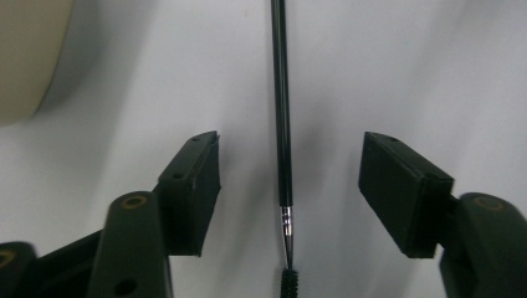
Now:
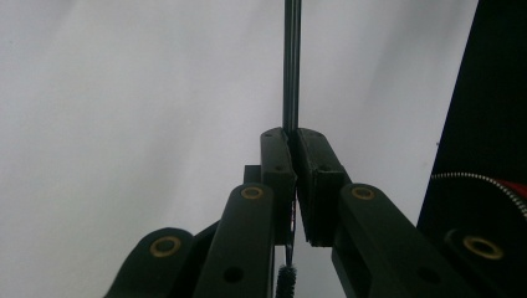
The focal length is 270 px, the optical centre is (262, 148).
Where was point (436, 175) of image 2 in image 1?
out of view
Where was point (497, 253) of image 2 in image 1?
on the gripper
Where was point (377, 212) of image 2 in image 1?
on the gripper
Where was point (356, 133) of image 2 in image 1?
out of view
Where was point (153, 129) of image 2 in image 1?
out of view
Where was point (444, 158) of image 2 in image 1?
out of view
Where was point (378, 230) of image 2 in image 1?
on the gripper
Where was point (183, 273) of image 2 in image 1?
on the gripper
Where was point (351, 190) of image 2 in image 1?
on the gripper
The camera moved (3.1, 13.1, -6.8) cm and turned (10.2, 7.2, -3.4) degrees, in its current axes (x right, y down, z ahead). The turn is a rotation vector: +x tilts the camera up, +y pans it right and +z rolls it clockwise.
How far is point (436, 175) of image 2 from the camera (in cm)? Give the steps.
In image 1: out of view, so can't triangulate
Depth by eye: about 20.3 cm
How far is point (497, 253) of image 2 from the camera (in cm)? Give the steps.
In image 1: it moves with the camera, so can't triangulate
Depth by eye: about 5.4 cm
